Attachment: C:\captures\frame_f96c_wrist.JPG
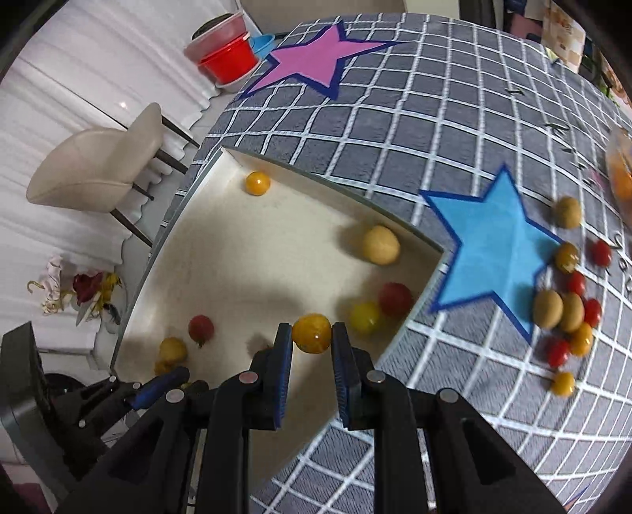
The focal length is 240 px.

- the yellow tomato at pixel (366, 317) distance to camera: 14.0 cm.
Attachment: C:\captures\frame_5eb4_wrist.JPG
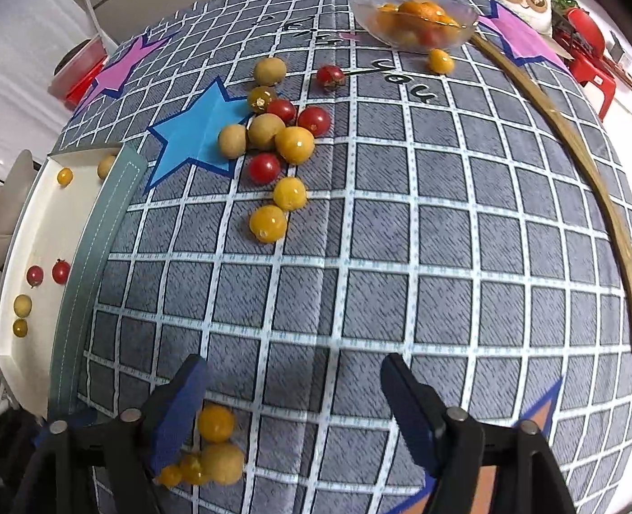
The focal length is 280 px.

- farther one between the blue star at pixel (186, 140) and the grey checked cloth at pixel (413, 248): The blue star.
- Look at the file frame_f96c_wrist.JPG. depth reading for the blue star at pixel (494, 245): 13.4 cm.
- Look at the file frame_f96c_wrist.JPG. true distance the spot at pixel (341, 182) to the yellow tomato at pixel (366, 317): 10.7 cm.
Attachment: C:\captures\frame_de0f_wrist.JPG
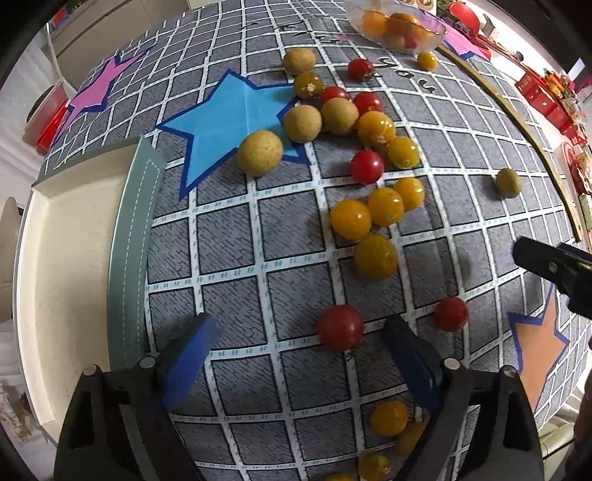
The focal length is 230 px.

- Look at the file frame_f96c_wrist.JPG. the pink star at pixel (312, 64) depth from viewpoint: 23.6 cm.
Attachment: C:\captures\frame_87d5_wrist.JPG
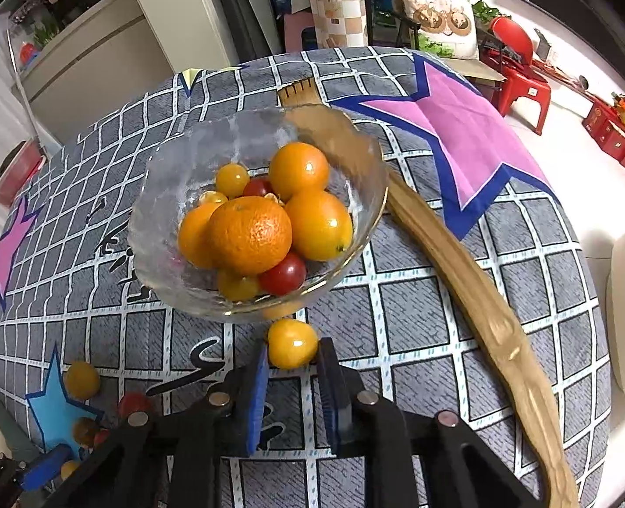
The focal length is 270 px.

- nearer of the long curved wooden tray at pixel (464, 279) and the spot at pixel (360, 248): The spot at pixel (360, 248).
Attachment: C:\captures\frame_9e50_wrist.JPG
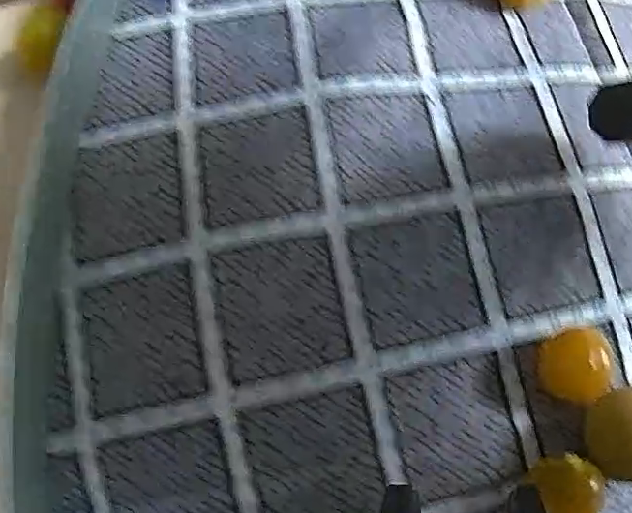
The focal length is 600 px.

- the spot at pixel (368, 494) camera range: 15.1 cm.
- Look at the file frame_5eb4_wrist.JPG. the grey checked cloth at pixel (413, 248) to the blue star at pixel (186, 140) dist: 19.4 cm.
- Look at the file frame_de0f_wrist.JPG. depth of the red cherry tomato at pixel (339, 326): 9.6 cm.
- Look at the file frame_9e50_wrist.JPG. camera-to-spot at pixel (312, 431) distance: 15.6 cm.
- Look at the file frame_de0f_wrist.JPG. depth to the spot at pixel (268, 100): 13.6 cm.
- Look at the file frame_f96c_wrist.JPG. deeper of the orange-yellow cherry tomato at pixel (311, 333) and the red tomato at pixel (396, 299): The red tomato.
